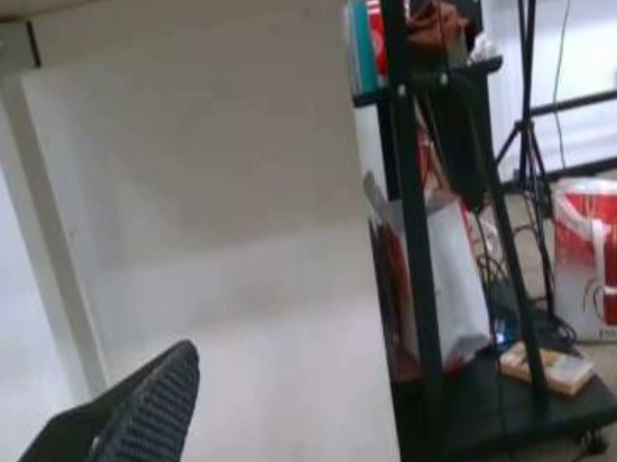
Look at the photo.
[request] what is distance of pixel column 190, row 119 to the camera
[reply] About 83.3 centimeters.
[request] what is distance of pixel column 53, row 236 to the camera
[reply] About 78.4 centimeters.
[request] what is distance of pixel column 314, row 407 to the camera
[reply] About 90.1 centimeters.
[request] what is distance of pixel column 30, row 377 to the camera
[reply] About 91.6 centimeters.
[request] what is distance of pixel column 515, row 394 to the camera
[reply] About 105.3 centimeters.
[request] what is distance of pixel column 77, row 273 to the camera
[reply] About 88.6 centimeters.
